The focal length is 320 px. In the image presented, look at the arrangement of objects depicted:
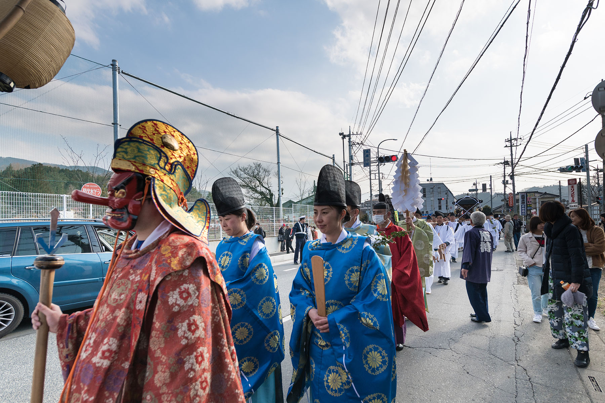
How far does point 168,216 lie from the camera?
1.40 meters

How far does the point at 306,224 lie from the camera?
15.5m

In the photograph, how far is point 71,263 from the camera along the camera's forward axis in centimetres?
536

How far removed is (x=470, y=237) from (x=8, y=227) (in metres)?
7.53

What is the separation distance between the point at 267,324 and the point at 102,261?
4538 mm

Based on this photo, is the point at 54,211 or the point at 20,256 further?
the point at 20,256

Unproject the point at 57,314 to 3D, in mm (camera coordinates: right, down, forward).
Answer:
(-1066, 493, 1415)

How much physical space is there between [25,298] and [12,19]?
5144mm

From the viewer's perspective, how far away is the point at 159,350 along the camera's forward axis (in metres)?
1.18

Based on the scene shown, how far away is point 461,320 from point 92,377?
576 centimetres

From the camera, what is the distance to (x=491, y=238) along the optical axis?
18.5ft

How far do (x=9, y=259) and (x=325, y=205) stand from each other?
5.34 meters

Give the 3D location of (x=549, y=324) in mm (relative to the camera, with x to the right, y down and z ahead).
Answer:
(3732, 1865, 4898)

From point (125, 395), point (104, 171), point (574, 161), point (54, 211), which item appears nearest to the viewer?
point (125, 395)

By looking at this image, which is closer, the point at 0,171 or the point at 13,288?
the point at 13,288

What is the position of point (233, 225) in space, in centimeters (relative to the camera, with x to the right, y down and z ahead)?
(-62, 21, 292)

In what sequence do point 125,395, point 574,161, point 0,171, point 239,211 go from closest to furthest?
point 125,395 → point 239,211 → point 0,171 → point 574,161

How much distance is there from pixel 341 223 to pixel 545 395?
273cm

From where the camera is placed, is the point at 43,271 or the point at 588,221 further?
the point at 588,221

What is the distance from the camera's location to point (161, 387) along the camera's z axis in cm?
116

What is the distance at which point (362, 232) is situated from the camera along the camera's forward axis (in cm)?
406

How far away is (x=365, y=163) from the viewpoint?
21516 mm

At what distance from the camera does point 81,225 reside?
579 centimetres
